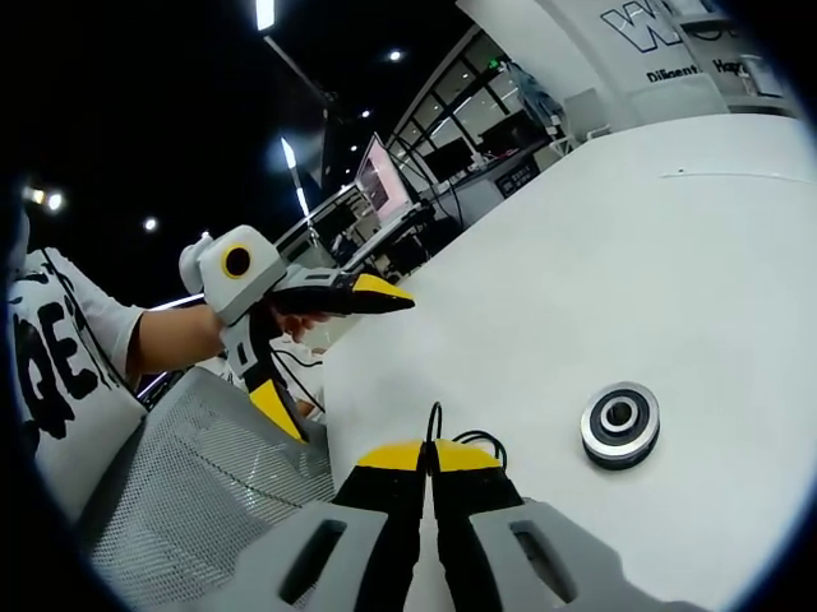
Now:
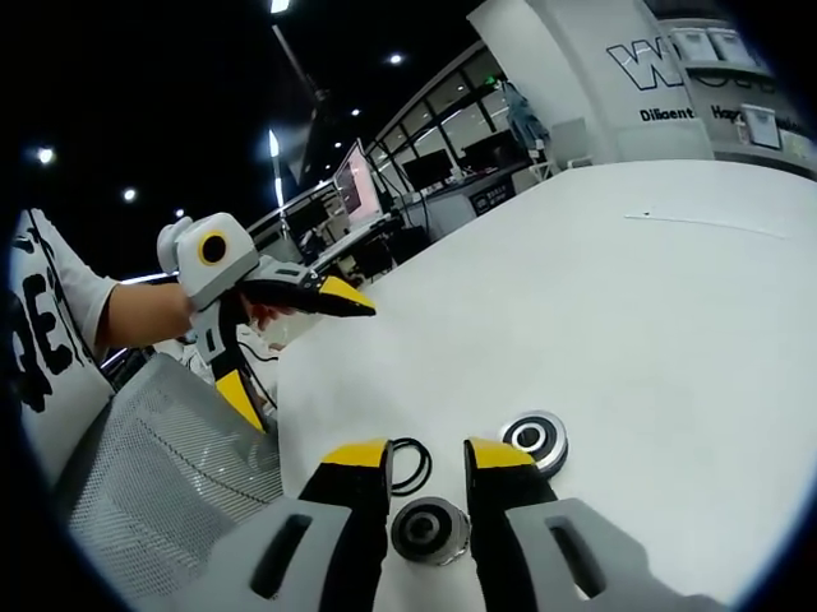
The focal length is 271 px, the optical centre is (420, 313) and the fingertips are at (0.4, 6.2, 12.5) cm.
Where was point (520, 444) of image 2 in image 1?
[610, 424]
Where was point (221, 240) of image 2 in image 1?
[244, 252]
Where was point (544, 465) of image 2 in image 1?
[638, 447]
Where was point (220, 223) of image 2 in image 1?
[241, 236]
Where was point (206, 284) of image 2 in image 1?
[233, 298]
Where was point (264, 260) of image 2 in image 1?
[292, 269]
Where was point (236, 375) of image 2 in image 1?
[271, 385]
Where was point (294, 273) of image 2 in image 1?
[324, 276]
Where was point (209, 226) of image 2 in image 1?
[231, 239]
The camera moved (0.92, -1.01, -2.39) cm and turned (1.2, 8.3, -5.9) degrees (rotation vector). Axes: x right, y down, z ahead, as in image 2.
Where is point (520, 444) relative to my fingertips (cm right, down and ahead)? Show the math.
Match in image 1: (610, 424)
Lens distortion: too large to triangulate
Depth ≈ 13.2 cm
Right of the camera ≈ 5.6 cm
Down from the camera ≈ 7.4 cm
Offset = (right, down, depth) - fingertips = (5.6, 7.4, 13.2) - (0.4, 6.2, 12.5) = (5.2, 1.2, 0.7) cm
Between the fingers? no
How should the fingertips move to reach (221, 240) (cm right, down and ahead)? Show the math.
Match in image 1: (244, 252)
Lens distortion: too large to triangulate
Depth ≈ 17.5 cm
Right of the camera ≈ -16.6 cm
Down from the camera ≈ -6.1 cm
Offset = (right, down, depth) - fingertips = (-16.6, -6.1, 17.5) - (0.4, 6.2, 12.5) = (-17.0, -12.3, 5.0) cm
Between the fingers? no
